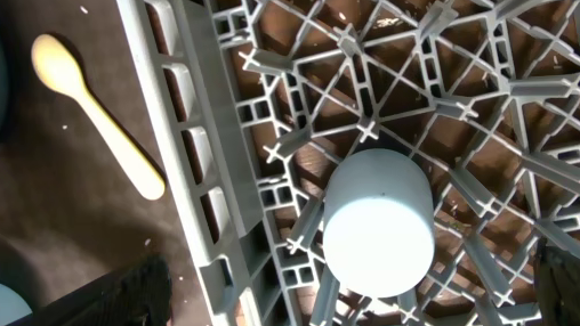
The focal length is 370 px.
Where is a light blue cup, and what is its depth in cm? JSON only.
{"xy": [376, 221], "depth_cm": 18.6}
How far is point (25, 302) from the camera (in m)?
0.333
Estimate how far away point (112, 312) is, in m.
0.073
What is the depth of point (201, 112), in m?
0.234
